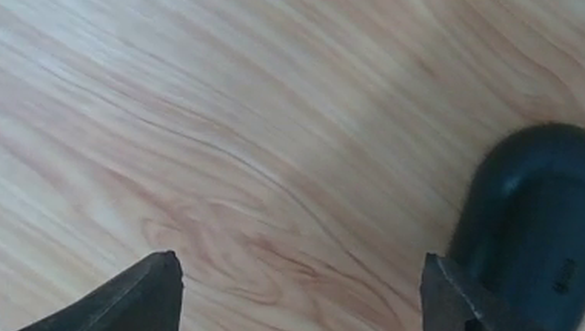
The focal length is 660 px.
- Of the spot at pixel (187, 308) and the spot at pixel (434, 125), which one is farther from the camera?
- The spot at pixel (187, 308).
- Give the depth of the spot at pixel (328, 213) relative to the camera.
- Roughly 7.4 in.
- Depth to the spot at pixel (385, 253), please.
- Roughly 7.4 in.
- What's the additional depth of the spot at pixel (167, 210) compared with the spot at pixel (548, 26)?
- Roughly 1.1 in.
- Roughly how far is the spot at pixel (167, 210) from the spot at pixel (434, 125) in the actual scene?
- Roughly 3.2 in.
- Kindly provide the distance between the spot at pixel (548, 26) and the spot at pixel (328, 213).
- Roughly 3.0 in.
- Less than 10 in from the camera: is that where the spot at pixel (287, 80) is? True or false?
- True.
